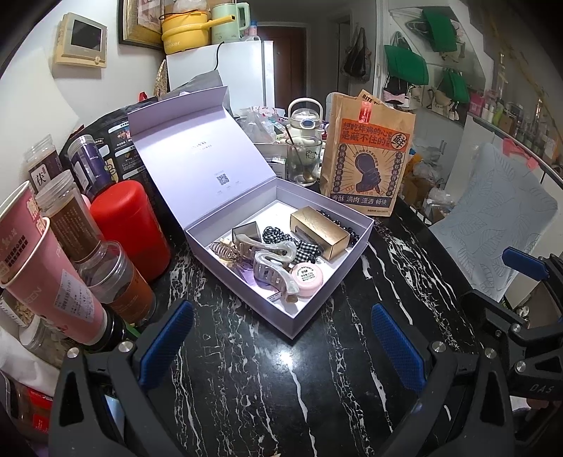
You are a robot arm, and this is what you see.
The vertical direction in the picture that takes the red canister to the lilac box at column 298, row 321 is down.
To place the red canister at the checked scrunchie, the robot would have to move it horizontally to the right in the image.
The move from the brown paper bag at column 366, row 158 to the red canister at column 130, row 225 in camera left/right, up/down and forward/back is 36 centimetres to the left, 13 centimetres down and 11 centimetres back.
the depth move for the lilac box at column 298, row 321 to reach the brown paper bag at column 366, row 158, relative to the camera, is farther
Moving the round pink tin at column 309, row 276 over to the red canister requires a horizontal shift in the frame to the left.
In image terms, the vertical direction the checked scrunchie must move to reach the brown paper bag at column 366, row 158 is up.
